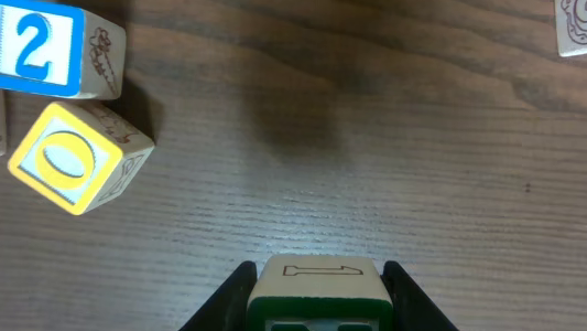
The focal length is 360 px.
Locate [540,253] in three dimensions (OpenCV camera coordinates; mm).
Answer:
(119, 42, 165)

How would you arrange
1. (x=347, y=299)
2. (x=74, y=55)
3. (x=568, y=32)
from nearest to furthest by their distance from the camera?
(x=347, y=299) < (x=74, y=55) < (x=568, y=32)

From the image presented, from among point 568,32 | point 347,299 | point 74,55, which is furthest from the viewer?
point 568,32

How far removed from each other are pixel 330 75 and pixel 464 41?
0.060 metres

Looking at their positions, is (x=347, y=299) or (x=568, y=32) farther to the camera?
(x=568, y=32)

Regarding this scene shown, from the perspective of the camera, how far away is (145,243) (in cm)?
16.3

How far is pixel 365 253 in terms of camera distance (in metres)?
0.164

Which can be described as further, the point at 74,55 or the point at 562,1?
the point at 562,1

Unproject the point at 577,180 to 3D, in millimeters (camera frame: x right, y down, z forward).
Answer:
(134, 7, 160)

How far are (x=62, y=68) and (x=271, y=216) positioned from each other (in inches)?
3.76

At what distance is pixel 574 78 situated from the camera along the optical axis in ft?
0.502

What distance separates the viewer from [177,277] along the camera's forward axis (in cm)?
16.5

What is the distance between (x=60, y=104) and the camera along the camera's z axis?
4.91 inches

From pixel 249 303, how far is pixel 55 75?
103 millimetres

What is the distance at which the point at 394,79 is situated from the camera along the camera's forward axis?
0.153 m

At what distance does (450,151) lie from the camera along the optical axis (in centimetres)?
15.8

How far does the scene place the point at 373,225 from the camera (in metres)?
0.162

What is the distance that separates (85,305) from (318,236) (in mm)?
110

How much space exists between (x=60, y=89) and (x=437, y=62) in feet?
0.477

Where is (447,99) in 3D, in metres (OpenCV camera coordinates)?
(0.068, -0.029, 0.154)

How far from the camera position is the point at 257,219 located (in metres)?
0.162

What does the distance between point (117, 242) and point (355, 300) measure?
128 millimetres
